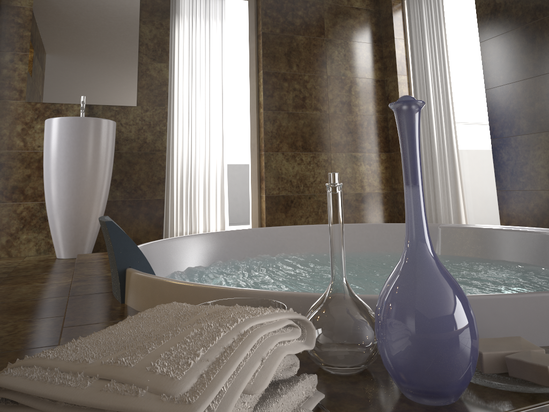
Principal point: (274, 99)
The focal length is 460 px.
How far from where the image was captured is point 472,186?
4.09m

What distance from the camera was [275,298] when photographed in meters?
0.88

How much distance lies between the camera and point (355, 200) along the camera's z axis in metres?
4.15

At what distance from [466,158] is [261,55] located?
204cm

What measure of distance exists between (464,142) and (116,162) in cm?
297

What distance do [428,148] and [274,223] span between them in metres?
1.41

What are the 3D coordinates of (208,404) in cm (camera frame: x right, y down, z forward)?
(-6, 26, 39)

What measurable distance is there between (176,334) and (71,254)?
9.23ft

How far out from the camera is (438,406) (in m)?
0.59

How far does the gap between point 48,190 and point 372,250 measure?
6.75ft

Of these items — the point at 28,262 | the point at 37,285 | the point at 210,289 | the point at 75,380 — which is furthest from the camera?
the point at 28,262

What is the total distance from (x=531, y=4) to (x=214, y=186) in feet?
8.53

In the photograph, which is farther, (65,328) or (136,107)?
(136,107)

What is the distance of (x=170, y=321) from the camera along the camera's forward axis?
0.64 m

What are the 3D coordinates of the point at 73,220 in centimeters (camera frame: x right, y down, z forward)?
(-128, 77, 295)

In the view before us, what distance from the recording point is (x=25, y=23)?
3430 millimetres

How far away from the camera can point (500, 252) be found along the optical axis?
2036mm

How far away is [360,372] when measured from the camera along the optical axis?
2.30ft

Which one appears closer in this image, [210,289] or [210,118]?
[210,289]

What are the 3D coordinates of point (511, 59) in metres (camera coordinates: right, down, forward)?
(1.61, -0.27, 3.15)

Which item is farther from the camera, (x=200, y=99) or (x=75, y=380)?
(x=200, y=99)

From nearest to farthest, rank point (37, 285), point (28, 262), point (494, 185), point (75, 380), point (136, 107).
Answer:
1. point (75, 380)
2. point (37, 285)
3. point (28, 262)
4. point (136, 107)
5. point (494, 185)

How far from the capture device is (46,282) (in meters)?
2.17
